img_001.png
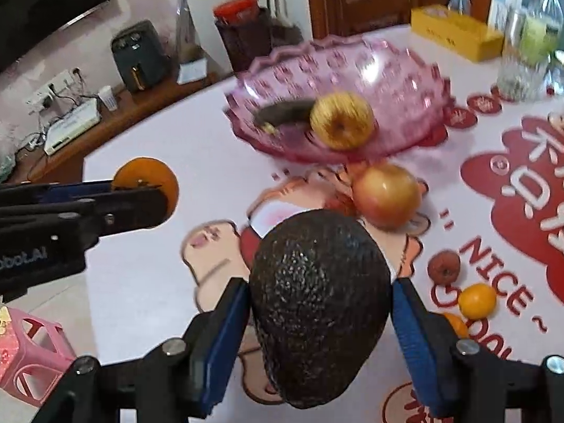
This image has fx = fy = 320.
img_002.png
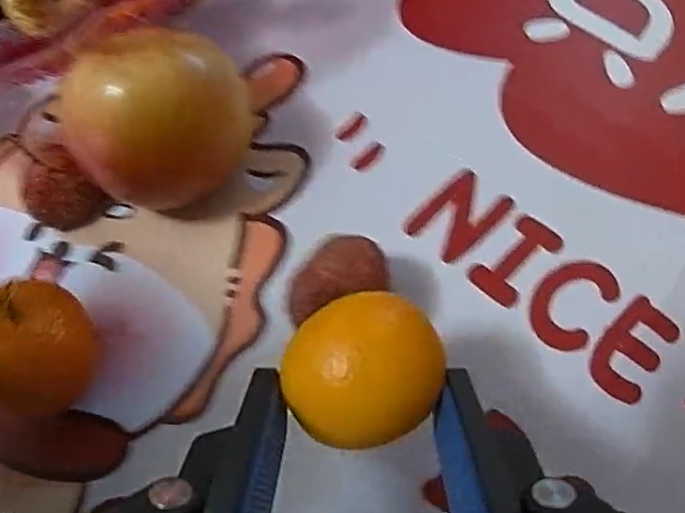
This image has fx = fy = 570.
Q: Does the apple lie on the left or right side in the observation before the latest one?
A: right
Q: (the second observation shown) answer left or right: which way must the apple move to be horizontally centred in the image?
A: right
